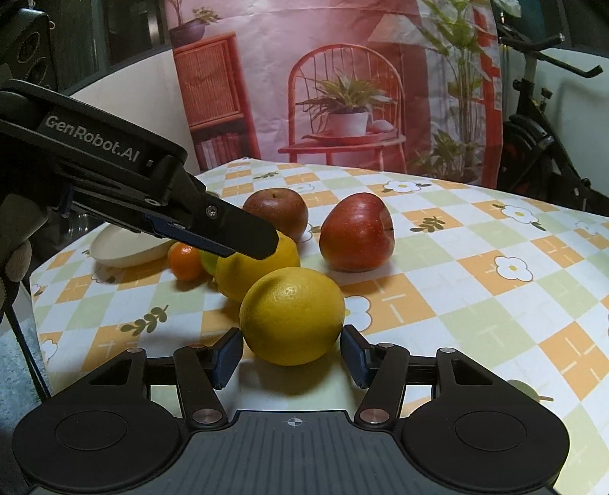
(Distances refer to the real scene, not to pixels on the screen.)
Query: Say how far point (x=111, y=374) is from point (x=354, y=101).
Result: Roughly 99.0 centimetres
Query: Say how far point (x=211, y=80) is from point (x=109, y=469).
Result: Roughly 96.3 centimetres
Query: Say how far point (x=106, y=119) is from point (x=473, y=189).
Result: Roughly 45.0 centimetres
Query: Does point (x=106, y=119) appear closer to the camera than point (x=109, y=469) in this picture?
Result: No
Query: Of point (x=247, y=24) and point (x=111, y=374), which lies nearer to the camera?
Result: Point (x=111, y=374)
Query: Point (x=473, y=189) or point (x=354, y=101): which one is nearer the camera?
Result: Point (x=473, y=189)
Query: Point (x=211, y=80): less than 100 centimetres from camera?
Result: Yes
